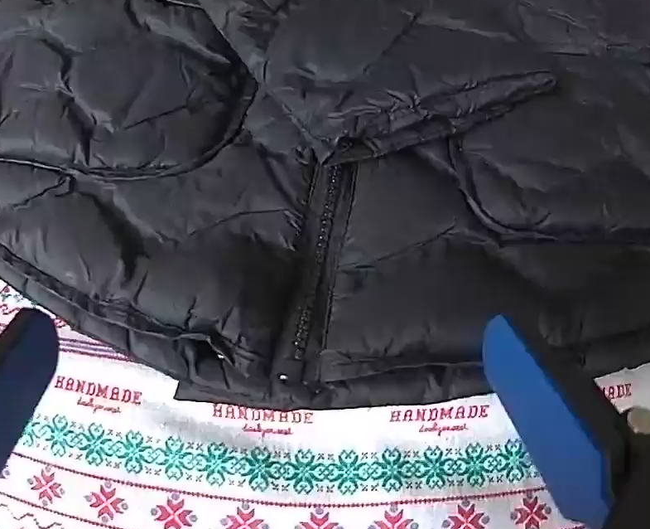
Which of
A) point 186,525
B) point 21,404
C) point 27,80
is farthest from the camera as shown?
point 27,80

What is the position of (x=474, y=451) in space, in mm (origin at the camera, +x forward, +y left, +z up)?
(197, -63, -79)

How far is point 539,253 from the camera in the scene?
21.0 centimetres

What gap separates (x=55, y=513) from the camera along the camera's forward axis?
0.581ft

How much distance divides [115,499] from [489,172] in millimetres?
218

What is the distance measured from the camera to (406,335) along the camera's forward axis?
194mm

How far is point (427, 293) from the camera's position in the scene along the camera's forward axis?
20.1cm

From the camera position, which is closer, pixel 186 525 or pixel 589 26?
pixel 186 525

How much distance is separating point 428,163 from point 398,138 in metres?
0.019

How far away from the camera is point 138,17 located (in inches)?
10.68

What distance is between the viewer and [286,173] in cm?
22.9

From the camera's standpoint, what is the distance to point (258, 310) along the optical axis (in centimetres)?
19.7

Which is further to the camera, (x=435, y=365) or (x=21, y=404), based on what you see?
(x=435, y=365)

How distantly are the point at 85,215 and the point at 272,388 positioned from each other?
0.115m

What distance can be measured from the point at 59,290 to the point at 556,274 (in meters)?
0.219

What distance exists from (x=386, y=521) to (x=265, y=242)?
12.9 centimetres

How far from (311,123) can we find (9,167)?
0.534 ft

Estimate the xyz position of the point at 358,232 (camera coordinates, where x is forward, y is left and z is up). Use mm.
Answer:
(219, -14, 14)

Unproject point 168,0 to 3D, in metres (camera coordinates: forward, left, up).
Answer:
(0.278, 0.097, 0.165)

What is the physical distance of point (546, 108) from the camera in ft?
0.768

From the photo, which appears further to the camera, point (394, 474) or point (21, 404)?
point (394, 474)

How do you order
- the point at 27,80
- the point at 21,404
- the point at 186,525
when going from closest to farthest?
the point at 21,404 → the point at 186,525 → the point at 27,80

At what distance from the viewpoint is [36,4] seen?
0.279 m
